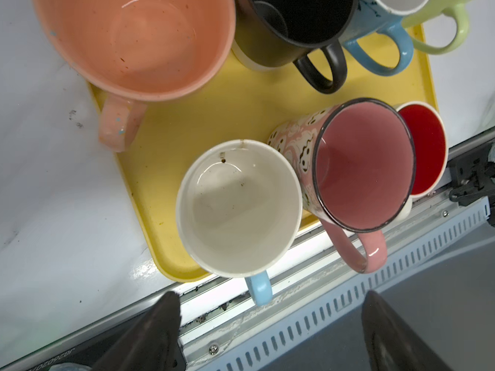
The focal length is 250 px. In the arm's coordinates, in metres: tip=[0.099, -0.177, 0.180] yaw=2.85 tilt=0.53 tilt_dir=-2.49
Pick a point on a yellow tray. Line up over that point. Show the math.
Yellow tray: pixel (227, 111)
Where the gripper would land: (214, 213)
Error right in the picture ≈ 0.015 m
Error up in the picture ≈ 0.097 m
Picture right, in the arm's axes = (cos(yaw), sin(yaw)) = (cos(2.85), sin(2.85)) = (-0.958, 0.287)
Picture up, in the arm's axes = (-sin(yaw), cos(yaw)) = (-0.287, -0.958)
Move = error right · picture right + error up · picture up = 0.015 · (-0.958, 0.287) + 0.097 · (-0.287, -0.958) = (-0.042, -0.089) m
New position = tip + move = (0.099, -0.177) + (-0.042, -0.089) = (0.057, -0.266) m
Distance to move = √((-0.042)² + (-0.089)²) = 0.098 m
Lined up before moving (within 0.02 m)? 0.098 ≥ 0.02, so no
